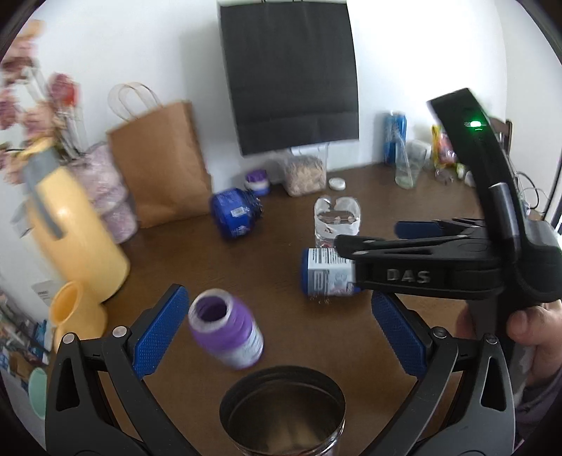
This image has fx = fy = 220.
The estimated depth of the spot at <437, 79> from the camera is 46.2 centimetres.
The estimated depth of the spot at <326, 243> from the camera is 29.7 centimetres.
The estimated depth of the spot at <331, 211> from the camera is 29.6 centimetres.
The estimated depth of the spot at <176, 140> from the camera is 38.7 centimetres.
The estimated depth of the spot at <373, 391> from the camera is 16.9 centimetres.
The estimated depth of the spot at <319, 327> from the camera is 24.7 centimetres.
